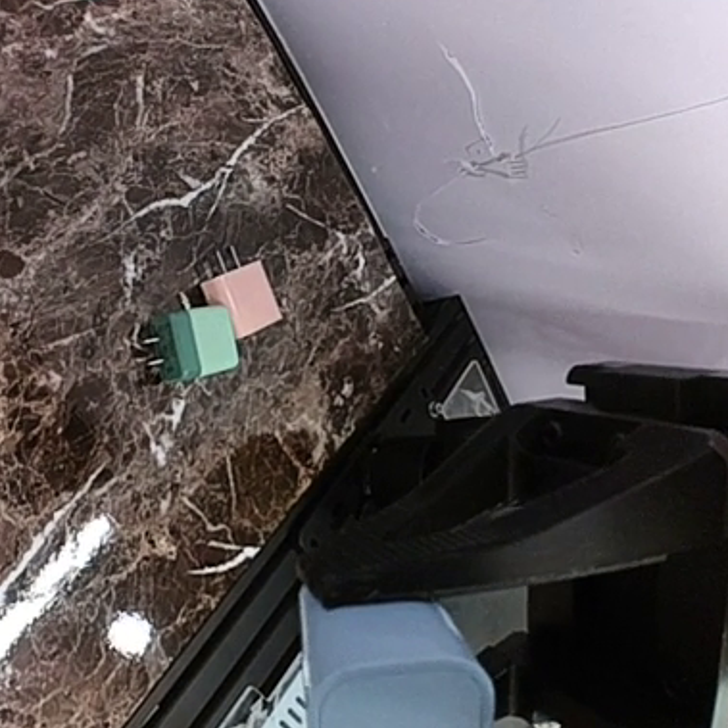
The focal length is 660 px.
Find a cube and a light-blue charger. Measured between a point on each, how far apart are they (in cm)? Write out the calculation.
Cube: pixel (241, 289), depth: about 40.3 cm
Light-blue charger: pixel (400, 690), depth: about 8.8 cm
Offset across the image: about 15.2 cm
Depth offset = 40.3 - 8.8 = 31.5 cm
Distance = sqrt(offset across the image^2 + depth offset^2) = sqrt(15.2^2 + 31.5^2) = 35.0 cm
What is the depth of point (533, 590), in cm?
17.4
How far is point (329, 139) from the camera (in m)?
0.54
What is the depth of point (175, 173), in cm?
39.6
